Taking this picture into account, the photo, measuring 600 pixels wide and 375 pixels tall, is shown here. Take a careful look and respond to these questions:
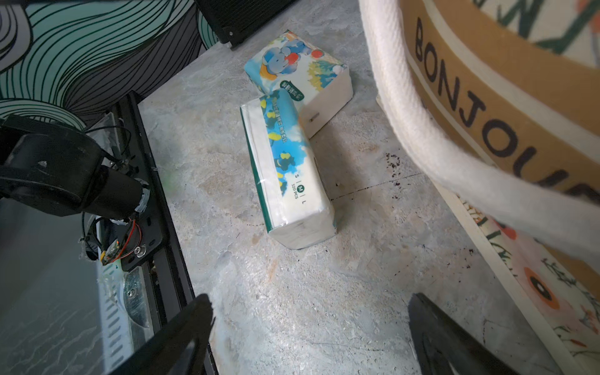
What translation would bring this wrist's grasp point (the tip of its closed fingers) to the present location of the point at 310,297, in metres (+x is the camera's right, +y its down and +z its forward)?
(0.005, 0.060, 0.128)

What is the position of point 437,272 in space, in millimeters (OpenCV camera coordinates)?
(126, 78, 202)

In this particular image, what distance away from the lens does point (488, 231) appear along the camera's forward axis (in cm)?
19.9

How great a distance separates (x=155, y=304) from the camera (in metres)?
0.267

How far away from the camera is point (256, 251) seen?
0.855 ft

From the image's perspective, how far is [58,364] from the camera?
10.76 inches

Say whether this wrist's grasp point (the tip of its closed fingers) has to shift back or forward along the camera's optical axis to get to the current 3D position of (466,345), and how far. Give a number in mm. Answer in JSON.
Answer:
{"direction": "back", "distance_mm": 30}

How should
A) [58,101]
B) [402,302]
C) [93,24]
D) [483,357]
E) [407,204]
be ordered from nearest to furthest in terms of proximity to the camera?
[483,357] → [402,302] → [407,204] → [93,24] → [58,101]

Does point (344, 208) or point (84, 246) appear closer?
point (344, 208)

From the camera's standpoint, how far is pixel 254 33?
1.507 ft

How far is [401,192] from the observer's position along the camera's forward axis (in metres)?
0.241

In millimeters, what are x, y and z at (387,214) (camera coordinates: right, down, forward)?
(91, 30, 236)

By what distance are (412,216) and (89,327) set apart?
434 millimetres

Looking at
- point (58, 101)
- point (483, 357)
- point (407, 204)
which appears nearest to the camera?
point (483, 357)

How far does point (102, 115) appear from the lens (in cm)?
50.3

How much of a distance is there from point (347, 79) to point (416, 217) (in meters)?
0.185

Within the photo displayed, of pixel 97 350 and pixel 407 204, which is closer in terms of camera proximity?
pixel 407 204

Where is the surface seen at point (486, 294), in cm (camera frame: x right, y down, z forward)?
(16.0, 9.0, 18.6)

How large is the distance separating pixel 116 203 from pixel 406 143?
0.370 meters

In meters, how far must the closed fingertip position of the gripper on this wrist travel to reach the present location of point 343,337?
0.141

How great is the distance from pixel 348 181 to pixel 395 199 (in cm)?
5.8

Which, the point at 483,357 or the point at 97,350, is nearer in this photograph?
the point at 483,357

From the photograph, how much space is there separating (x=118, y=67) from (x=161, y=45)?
10.4cm

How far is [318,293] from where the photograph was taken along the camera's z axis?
0.223 m

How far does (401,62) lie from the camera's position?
88 mm

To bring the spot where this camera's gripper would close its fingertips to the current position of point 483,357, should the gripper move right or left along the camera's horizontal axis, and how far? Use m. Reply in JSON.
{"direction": "right", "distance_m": 0.051}

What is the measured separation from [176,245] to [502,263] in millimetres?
375
